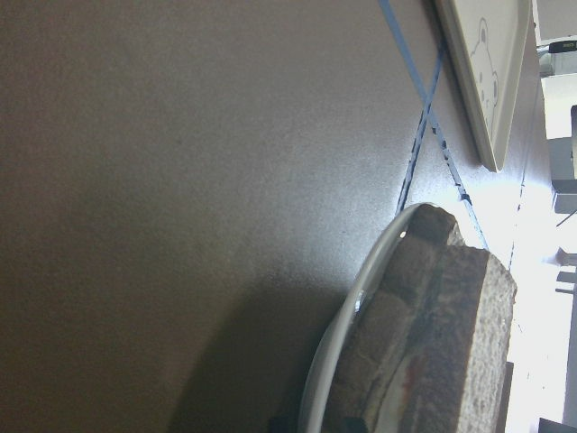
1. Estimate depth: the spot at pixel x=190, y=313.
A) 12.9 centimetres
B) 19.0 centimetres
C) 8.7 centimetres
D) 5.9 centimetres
A
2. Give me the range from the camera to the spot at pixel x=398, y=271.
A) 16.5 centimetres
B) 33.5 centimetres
A
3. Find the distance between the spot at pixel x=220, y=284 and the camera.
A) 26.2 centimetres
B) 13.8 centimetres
B
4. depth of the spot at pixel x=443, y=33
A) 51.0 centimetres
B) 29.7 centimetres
B
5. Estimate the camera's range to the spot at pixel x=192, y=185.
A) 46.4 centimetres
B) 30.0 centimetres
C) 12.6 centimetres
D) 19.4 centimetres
C
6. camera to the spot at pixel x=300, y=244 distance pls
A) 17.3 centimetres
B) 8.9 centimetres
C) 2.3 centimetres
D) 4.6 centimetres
A
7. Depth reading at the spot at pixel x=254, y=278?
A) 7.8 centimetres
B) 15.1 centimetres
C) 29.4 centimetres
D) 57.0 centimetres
B
